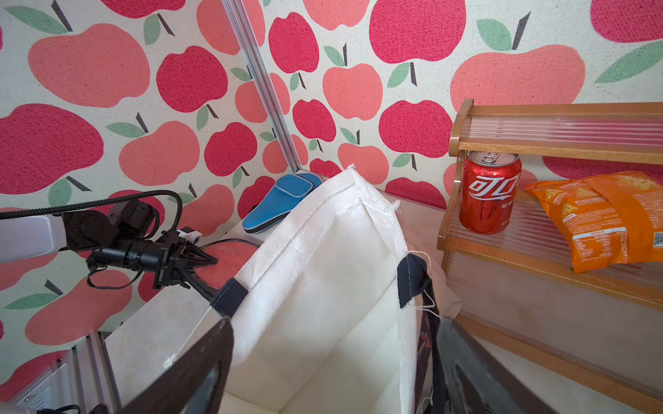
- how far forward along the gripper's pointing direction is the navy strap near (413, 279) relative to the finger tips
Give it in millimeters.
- 90mm
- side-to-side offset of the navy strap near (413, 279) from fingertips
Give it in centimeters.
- Right 6.9cm
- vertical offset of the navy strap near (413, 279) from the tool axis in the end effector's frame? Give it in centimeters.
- Down 5.8cm
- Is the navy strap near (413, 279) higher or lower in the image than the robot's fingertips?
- Higher
